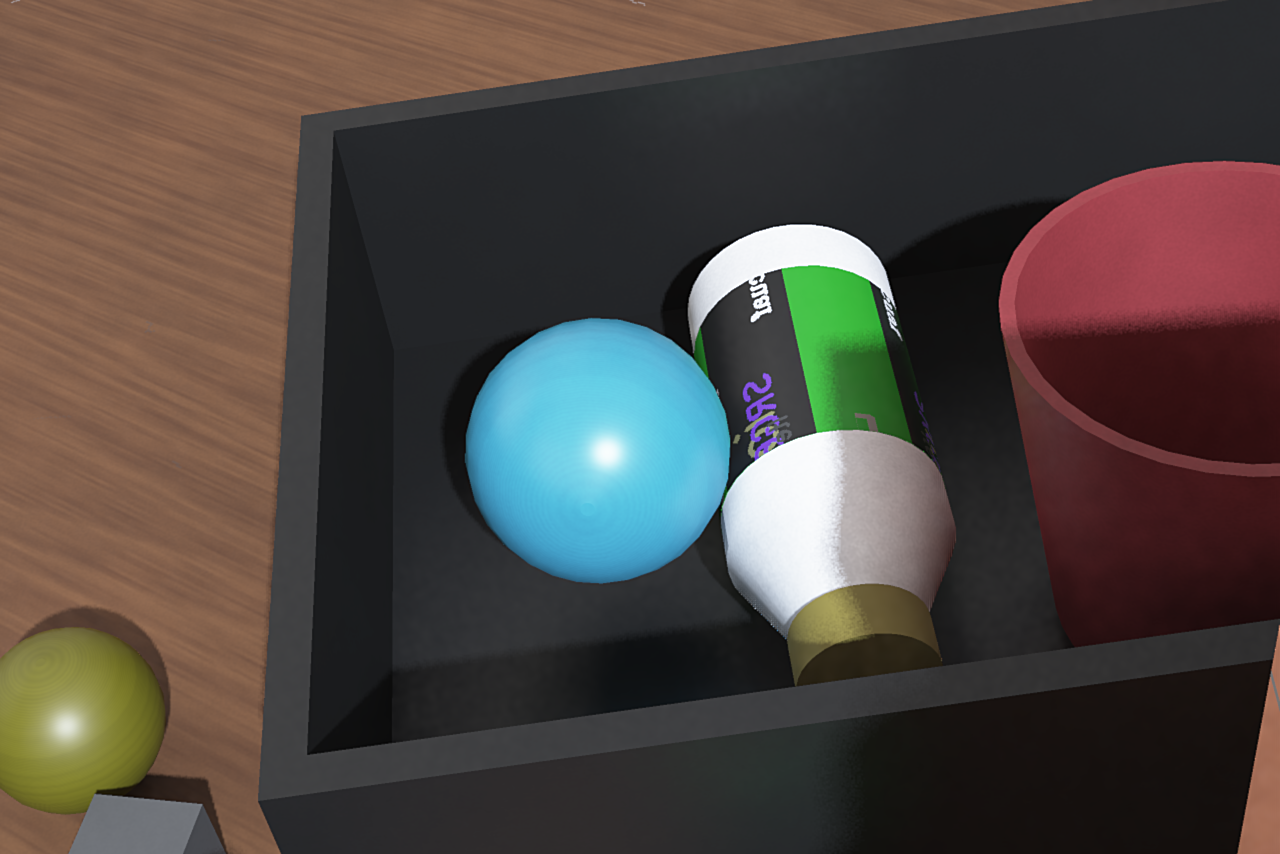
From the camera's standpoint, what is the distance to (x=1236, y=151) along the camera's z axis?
1.632 feet

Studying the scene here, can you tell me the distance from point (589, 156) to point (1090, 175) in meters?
0.129

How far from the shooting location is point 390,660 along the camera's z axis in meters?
0.442

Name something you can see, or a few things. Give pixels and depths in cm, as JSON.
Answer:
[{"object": "bottle", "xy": [824, 452], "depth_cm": 40.7}]

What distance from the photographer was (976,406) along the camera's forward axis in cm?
48.0

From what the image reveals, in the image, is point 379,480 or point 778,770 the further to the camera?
point 379,480

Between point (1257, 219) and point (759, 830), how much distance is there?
6.53 inches

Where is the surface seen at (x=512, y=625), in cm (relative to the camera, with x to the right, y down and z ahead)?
(-2.9, 4.5, 44.8)

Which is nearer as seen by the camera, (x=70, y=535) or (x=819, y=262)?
(x=819, y=262)

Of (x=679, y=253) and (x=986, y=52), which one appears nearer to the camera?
(x=986, y=52)

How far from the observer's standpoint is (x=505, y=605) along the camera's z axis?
45.2cm

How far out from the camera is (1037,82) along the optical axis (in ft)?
1.565

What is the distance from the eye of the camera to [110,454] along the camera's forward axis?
508 millimetres

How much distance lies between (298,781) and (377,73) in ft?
1.093

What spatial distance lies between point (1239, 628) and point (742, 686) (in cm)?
12.5

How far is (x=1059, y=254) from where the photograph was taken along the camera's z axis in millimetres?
399

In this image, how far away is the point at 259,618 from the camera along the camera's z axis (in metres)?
0.462

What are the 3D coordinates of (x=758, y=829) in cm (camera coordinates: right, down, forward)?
(2.1, 7.2, 35.2)
